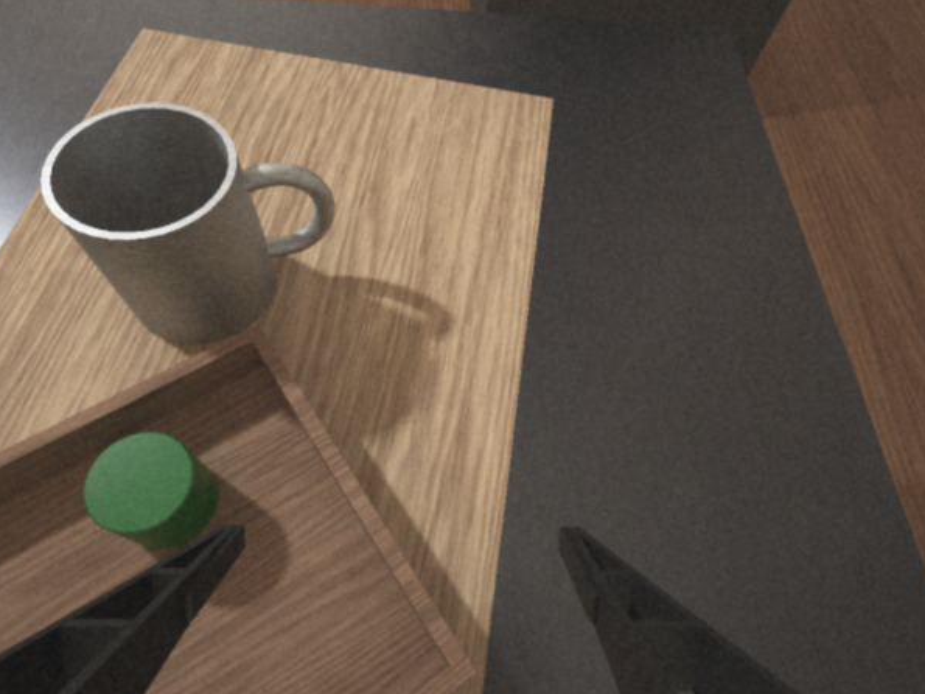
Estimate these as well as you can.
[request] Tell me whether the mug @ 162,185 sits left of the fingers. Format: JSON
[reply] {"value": true}
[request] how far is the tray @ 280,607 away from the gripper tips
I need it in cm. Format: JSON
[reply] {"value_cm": 11}
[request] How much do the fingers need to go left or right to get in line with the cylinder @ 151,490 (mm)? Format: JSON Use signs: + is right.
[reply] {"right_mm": -100}
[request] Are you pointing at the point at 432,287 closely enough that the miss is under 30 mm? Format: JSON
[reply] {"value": false}
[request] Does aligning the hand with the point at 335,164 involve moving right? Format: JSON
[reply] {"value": false}
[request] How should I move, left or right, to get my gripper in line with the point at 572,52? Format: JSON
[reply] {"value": "right"}
